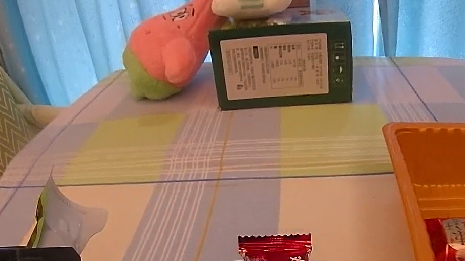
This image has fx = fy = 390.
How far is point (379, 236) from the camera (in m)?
0.352
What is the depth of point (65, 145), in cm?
54.5
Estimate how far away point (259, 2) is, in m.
0.512
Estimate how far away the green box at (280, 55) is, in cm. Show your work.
Real span ≈ 20.5 cm
Edges: (212, 60), (352, 51)
Apparent span = √((352 - 212)² + (60 - 51)²) = 140 px
Distance = focal length × real span / apparent span = 390 × 20.5 / 140 = 57.1 cm
